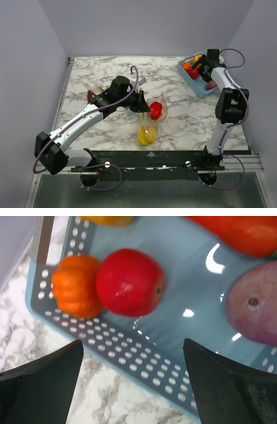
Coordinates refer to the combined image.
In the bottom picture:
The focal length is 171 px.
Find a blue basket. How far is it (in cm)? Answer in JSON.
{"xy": [190, 272], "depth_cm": 21.1}
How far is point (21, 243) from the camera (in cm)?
31.0
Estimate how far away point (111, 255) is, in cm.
18.0
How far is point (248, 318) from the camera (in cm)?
15.5
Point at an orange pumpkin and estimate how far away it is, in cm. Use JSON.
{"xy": [73, 285], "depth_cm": 19.3}
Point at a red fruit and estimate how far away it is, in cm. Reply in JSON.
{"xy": [130, 281], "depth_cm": 16.7}
